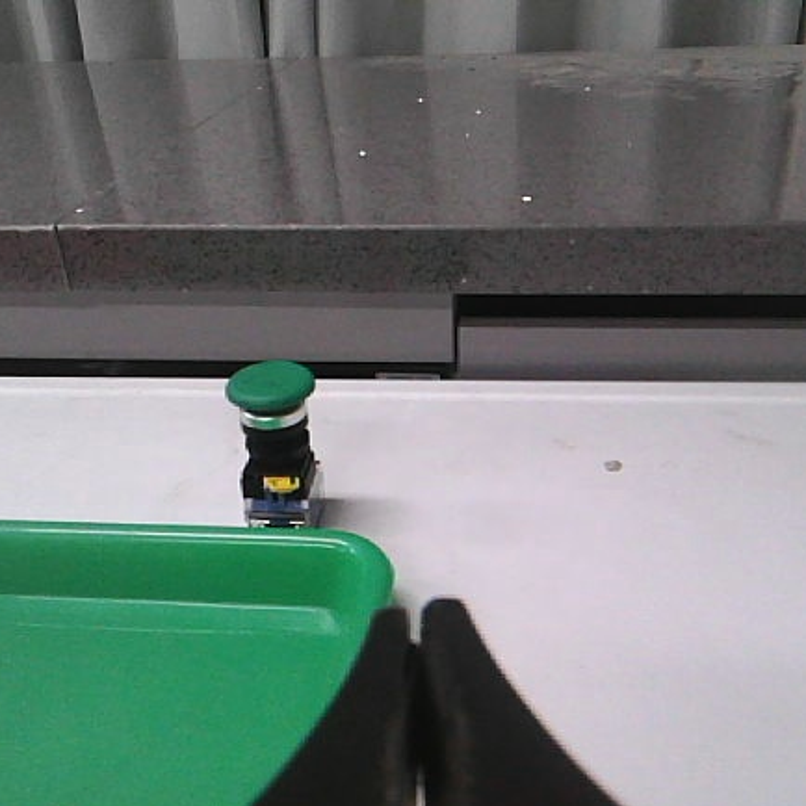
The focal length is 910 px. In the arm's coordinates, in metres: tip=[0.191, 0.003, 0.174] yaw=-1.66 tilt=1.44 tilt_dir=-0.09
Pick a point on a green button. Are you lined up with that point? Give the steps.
Green button: pixel (264, 389)
Going straight down, the gripper lands: below the picture
Error right in the picture ≈ -0.067 m
Error up in the picture ≈ 0.260 m
Picture right, in the arm's axes = (cos(yaw), sin(yaw)) = (cos(-1.66), sin(-1.66)) = (-0.089, -0.996)
Picture up, in the arm's axes = (-sin(yaw), cos(yaw)) = (0.996, -0.089)
Move = error right * picture right + error up * picture up = -0.067 * (-0.089, -0.996) + 0.260 * (0.996, -0.089) = (0.265, 0.044) m
New position = tip + move = (0.191, 0.003) + (0.265, 0.044) = (0.456, 0.047) m
Length of the move = sqrt(0.265^2 + 0.044^2) = 0.269 m
Lined up (within 0.02 m)? 0.269 >= 0.02, so no
